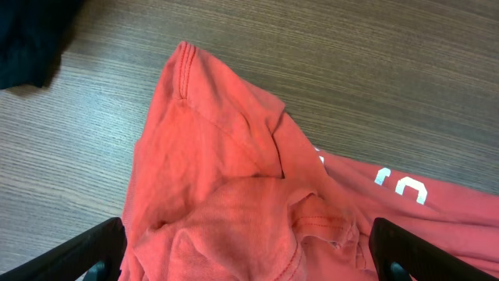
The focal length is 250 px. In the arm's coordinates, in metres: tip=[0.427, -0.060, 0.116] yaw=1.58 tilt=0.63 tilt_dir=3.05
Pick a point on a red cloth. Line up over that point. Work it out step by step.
Red cloth: pixel (212, 174)
Where the gripper would land: (238, 205)
Offset right in the picture: about -0.020 m
Offset up in the picture: about 0.024 m
Picture right, in the arm's axes = (cos(yaw), sin(yaw)) = (cos(1.58), sin(1.58)) = (-0.009, 1.000)
Picture up, in the arm's axes = (-sin(yaw), cos(yaw)) = (-1.000, -0.009)
Move = offset right * picture right + offset up * picture up = -0.020 * (-0.009, 1.000) + 0.024 * (-1.000, -0.009) = (-0.024, -0.020) m
Goal = tip + move = (0.427, -0.060) + (-0.024, -0.020) = (0.403, -0.080) m
Distance to move = sqrt((-0.024)^2 + (-0.020)^2) = 0.031 m
Lined up before the move (within 0.02 m)? 0.031 >= 0.02, so no
